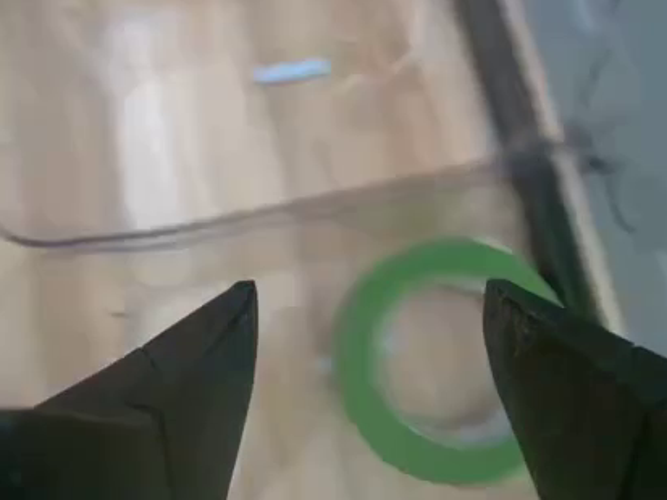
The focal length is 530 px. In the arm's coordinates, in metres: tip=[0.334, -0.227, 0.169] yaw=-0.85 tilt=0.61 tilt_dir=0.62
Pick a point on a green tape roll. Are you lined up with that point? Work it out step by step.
Green tape roll: at (448, 462)
Spot straight below the gripper: (324, 328)
Error right in the picture ≈ 0.059 m
Error up in the picture ≈ -0.065 m
Picture right, in the arm's axes = (cos(yaw), sin(yaw)) = (cos(-0.85), sin(-0.85)) = (0.660, -0.751)
Picture up, in the arm's axes = (-sin(yaw), cos(yaw)) = (0.751, 0.660)
Move = error right × picture right + error up × picture up = 0.059 × (0.660, -0.751) + (-0.065) × (0.751, 0.660) = (-0.010, -0.087) m
New position = tip + move = (0.334, -0.227) + (-0.010, -0.087) = (0.324, -0.314) m
Length of the move = √((-0.010)² + (-0.087)²) = 0.088 m
Lined up (within 0.02 m)? 0.088 ≥ 0.02, so no
